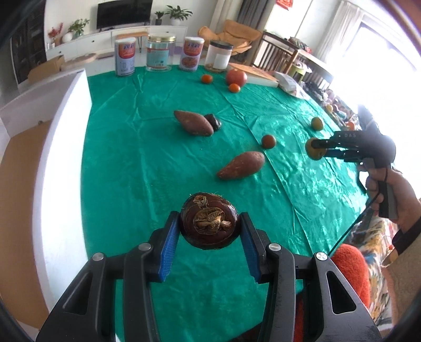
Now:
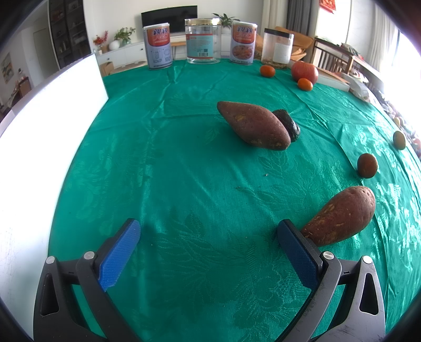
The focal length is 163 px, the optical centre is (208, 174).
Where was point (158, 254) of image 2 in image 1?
[155, 188]
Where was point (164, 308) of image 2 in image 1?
[163, 214]
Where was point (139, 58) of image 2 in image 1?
[89, 50]
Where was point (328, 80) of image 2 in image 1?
[258, 80]
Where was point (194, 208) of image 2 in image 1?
[168, 166]
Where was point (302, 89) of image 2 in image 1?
[231, 92]
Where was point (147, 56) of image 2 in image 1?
[116, 66]
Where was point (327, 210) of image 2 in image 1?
[231, 162]
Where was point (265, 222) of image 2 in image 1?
[202, 170]
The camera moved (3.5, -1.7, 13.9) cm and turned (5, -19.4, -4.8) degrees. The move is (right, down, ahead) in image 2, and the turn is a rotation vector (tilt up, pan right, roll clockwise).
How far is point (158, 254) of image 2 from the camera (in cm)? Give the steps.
Match in image 1: (155, 188)
Lens distortion: too large to triangulate
Depth ≈ 9.9 cm
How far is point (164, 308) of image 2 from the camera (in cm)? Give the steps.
Match in image 1: (163, 214)
Lens distortion: too large to triangulate
Depth ≈ 7.6 cm
